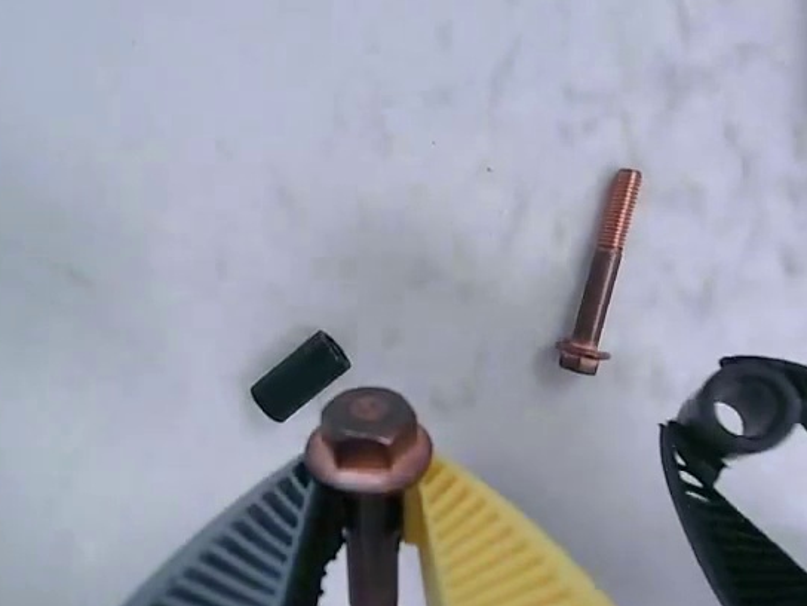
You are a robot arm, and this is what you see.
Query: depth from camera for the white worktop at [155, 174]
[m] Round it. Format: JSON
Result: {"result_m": 0.24}
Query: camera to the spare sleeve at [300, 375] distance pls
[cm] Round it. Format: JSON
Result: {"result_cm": 24}
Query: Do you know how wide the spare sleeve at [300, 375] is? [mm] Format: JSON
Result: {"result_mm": 17}
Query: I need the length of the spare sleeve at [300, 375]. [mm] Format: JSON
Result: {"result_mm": 38}
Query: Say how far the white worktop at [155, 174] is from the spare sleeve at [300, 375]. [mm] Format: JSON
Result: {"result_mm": 90}
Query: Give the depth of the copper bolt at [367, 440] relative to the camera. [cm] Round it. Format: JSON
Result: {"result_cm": 12}
